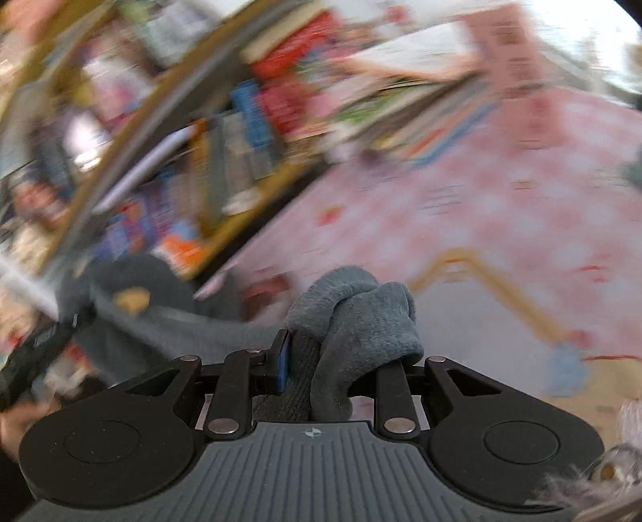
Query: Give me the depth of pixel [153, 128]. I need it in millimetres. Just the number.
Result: 531
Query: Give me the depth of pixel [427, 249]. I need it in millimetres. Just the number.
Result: 272
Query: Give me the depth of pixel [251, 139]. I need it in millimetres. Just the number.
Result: 557
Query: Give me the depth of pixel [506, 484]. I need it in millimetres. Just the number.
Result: 34
